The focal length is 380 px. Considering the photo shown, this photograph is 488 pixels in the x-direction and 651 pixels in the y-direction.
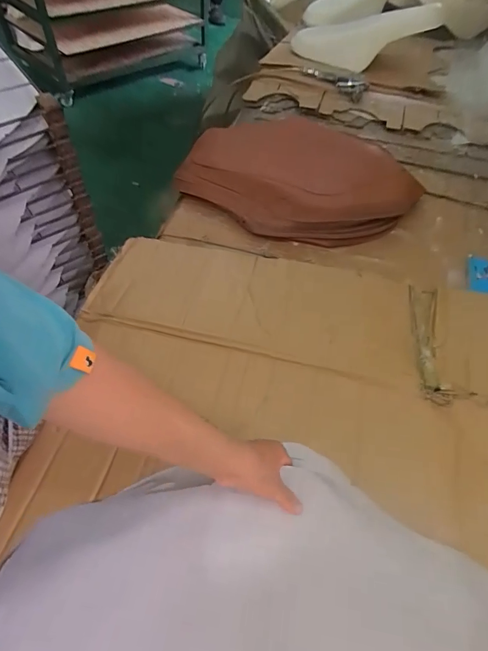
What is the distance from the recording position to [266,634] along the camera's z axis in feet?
1.41

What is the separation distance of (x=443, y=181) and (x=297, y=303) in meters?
0.63

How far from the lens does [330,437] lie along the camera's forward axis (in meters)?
0.56

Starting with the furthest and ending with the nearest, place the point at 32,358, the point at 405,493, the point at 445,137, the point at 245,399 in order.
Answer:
the point at 445,137, the point at 245,399, the point at 405,493, the point at 32,358

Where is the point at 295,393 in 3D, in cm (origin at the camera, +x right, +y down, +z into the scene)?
(8.1, 10.6, 59.3)

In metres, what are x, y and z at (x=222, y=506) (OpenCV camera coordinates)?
(-0.027, 0.227, 0.479)

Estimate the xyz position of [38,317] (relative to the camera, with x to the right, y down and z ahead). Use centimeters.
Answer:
(-16.9, -0.7, 31.3)

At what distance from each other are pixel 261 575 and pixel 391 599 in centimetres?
14.7

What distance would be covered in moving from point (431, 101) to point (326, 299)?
0.91 metres

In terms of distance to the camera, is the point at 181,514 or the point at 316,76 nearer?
the point at 181,514

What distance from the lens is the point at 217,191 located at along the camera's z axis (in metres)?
0.87

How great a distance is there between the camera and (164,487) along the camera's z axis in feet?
1.62

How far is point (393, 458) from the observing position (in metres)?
0.53

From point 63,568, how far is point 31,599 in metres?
0.04

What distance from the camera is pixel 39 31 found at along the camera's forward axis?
2.14m

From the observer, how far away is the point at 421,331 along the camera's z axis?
0.69 metres

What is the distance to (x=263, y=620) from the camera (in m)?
0.43

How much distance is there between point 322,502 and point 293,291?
359 millimetres

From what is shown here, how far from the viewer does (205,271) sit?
73.1 centimetres

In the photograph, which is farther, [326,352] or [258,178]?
[258,178]

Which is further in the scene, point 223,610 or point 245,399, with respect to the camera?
point 245,399

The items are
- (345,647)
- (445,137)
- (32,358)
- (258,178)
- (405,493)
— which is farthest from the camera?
(445,137)

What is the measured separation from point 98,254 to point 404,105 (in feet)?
3.27
